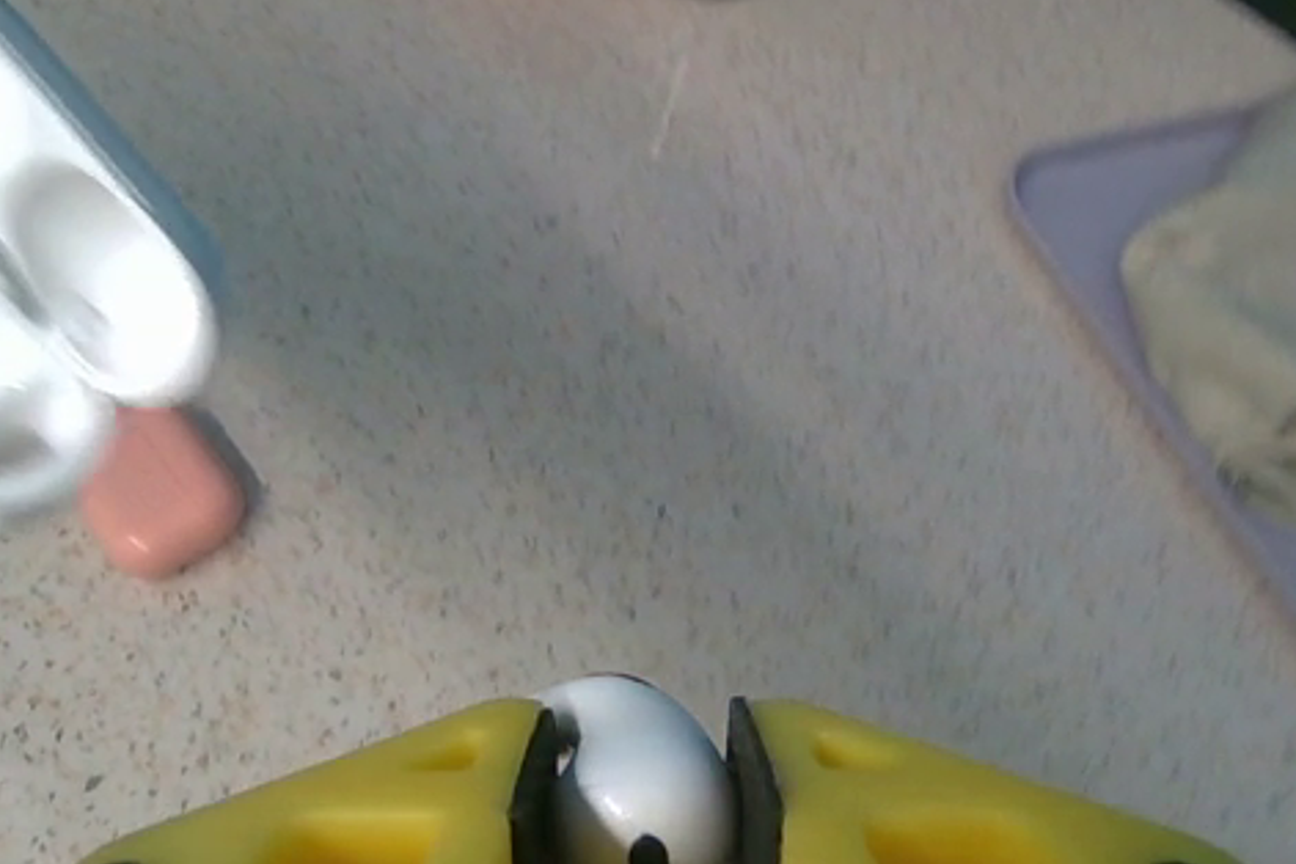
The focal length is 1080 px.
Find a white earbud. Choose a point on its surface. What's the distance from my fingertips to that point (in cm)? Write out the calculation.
Where the fingertips would meet: at (641, 752), depth ≈ 9.3 cm
White earbud: at (636, 804), depth ≈ 7.9 cm
Forward = object depth − fingertip depth = 7.9 − 9.3 = -1.4 cm
Right of the fingertips ≈ -0.1 cm
Down from the fingertips ≈ -0.1 cm
Straight-line distance = √(forward² + right² + down²) = √((-1.4)² + (-0.1)² + (-0.1)²) = 1.4 cm
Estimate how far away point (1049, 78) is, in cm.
52.9
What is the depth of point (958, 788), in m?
0.071
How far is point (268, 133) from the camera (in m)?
0.459
